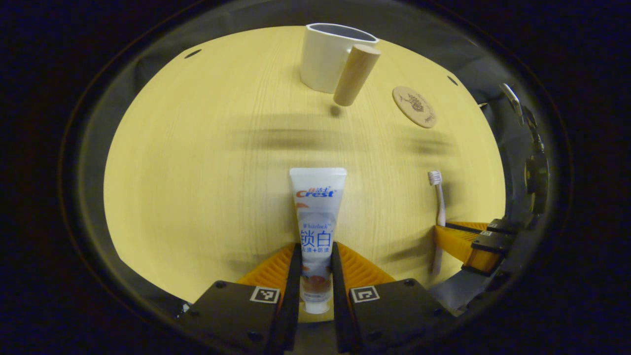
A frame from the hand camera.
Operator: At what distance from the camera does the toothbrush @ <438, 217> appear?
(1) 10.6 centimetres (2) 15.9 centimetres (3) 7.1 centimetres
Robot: (2) 15.9 centimetres
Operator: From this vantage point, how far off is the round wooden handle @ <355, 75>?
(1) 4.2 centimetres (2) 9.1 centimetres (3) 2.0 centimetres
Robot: (2) 9.1 centimetres
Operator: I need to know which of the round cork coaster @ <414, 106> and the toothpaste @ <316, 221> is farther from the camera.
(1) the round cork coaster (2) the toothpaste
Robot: (1) the round cork coaster
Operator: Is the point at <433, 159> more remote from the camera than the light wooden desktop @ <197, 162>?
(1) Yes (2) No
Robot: (1) Yes
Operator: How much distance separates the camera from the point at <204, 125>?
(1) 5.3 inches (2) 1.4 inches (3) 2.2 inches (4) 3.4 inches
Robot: (1) 5.3 inches
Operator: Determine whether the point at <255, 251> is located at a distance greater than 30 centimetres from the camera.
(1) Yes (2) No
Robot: (2) No
